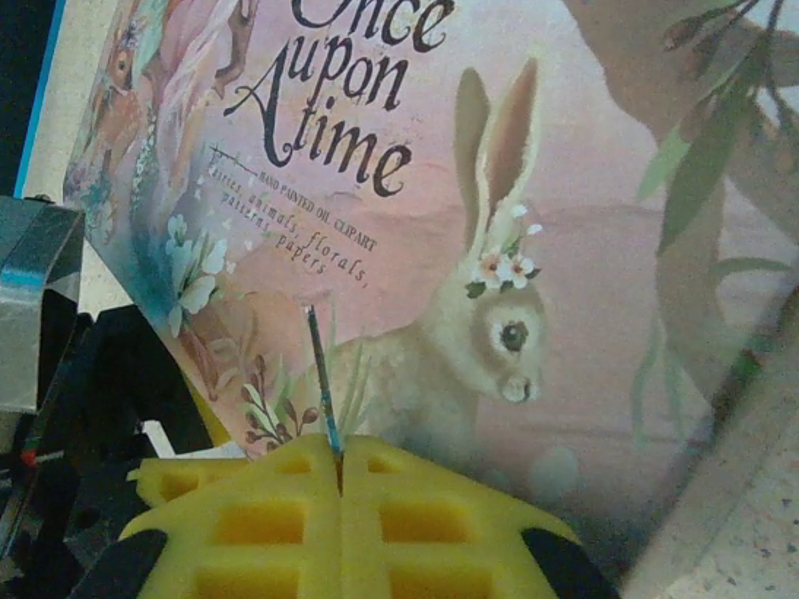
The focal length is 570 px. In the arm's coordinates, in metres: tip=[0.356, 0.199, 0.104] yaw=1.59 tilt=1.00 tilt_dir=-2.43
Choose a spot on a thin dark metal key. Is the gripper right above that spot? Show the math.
Thin dark metal key: pixel (323, 380)
Spot straight below the gripper: (384, 461)
Error right in the image ≈ -0.014 m
Error up in the image ≈ 0.013 m
Image right, in the arm's axes = (cos(yaw), sin(yaw)) = (cos(1.59), sin(1.59)) = (-0.019, 1.000)
Image up, in the arm's axes = (-sin(yaw), cos(yaw)) = (-1.000, -0.019)
Move = error right · image right + error up · image up = -0.014 · (-0.019, 1.000) + 0.013 · (-1.000, -0.019) = (-0.013, -0.014) m
Target = tip + move = (0.356, 0.199) + (-0.013, -0.014) = (0.343, 0.185) m
Distance to move = √((-0.013)² + (-0.014)²) = 0.019 m
Lined up (within 0.02 m)? 0.019 < 0.02, so yes
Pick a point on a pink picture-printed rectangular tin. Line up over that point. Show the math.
Pink picture-printed rectangular tin: pixel (566, 190)
Spot straight below the gripper: (384, 461)
Error right in the image ≈ 0.037 m
Error up in the image ≈ 0.039 m
Image right, in the arm's axes = (cos(yaw), sin(yaw)) = (cos(1.59), sin(1.59)) = (-0.019, 1.000)
Image up, in the arm's axes = (-sin(yaw), cos(yaw)) = (-1.000, -0.019)
Move = error right · image right + error up · image up = 0.037 · (-0.019, 1.000) + 0.039 · (-1.000, -0.019) = (-0.040, 0.036) m
Target = tip + move = (0.356, 0.199) + (-0.040, 0.036) = (0.316, 0.235) m
Distance to move = √((-0.040)² + 0.036²) = 0.054 m
Lined up before moving (within 0.02 m)? 0.054 ≥ 0.02, so no
